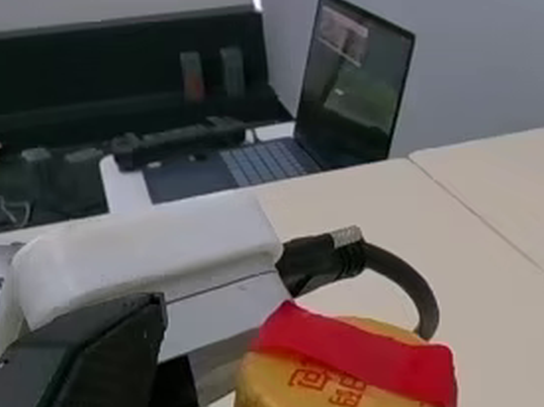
Between point column 157, row 313 and point column 461, row 224, how much farther out is the latter?
Point column 461, row 224 sits 486 mm further back.
From where this photo was taken, how far away is point column 361, row 402?
91 mm.
distance camera point column 349, row 358
The depth is 97 mm.
Between point column 497, row 287 and point column 250, row 358, which is nearer the lens?
Point column 250, row 358, it seems.
What's the length of the vector from point column 285, row 342 to point column 497, row 287?
427 mm
